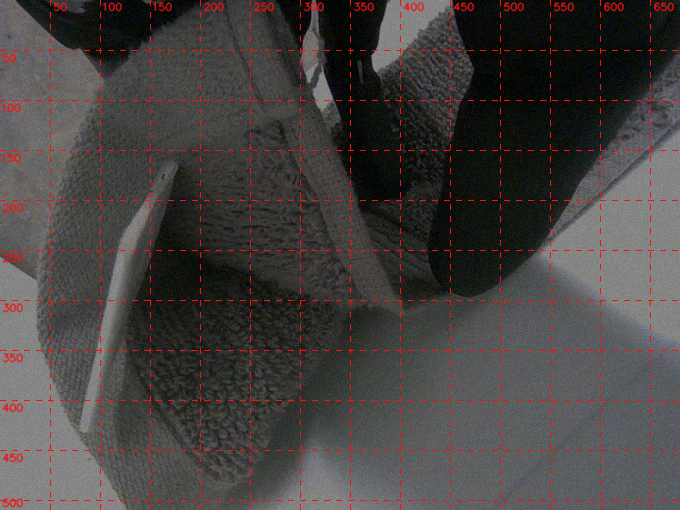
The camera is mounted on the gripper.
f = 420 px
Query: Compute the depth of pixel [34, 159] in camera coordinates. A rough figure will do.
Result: Around 49 cm.
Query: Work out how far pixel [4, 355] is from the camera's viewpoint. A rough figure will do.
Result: I'd estimate 39 cm.
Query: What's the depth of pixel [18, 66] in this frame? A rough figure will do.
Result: Looks like 45 cm.
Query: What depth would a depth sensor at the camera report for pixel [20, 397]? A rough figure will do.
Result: 33 cm.
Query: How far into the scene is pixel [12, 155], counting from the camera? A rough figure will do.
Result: Pixel [12, 155] sits about 48 cm away.
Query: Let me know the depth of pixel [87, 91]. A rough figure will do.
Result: That's 48 cm.
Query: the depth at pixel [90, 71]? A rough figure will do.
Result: It's 48 cm away.
